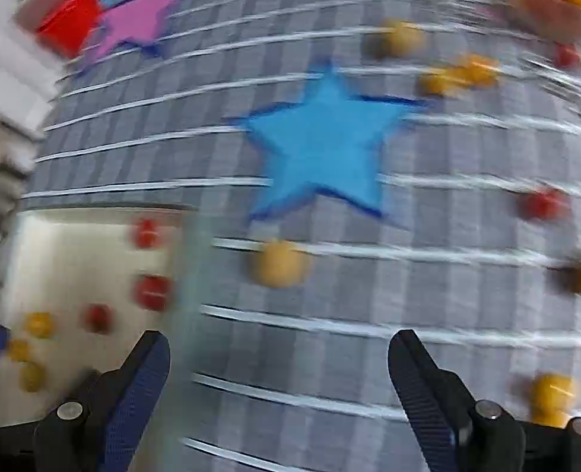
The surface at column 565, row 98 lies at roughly 7.0 in from the camera.
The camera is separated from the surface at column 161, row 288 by 8.5 in.
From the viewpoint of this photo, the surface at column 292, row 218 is 8.5 in away.
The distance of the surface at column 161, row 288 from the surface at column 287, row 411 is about 4.2 in.
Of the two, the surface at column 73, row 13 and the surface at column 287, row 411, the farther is the surface at column 73, row 13.
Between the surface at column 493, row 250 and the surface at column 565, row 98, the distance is 4.9 in.
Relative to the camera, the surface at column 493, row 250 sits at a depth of 6.8 in.
